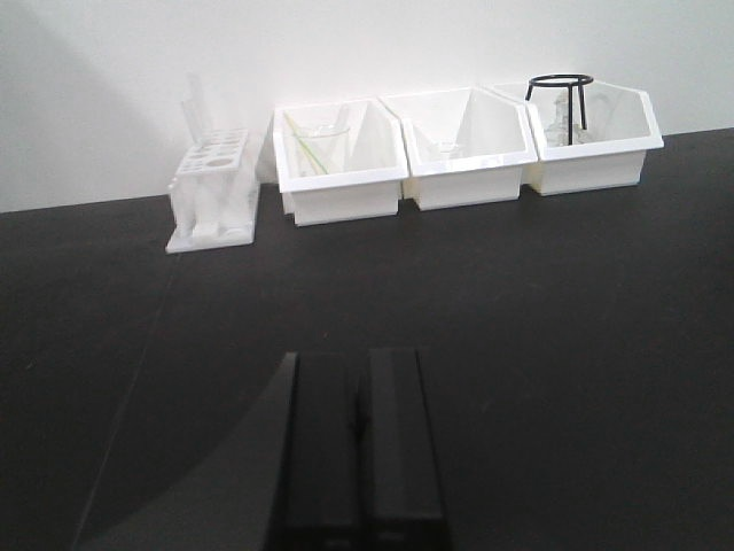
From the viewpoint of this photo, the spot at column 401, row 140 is 68.0 cm away.
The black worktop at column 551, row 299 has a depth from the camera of 48.9 cm.
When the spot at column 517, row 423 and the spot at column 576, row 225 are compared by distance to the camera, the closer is the spot at column 517, row 423.
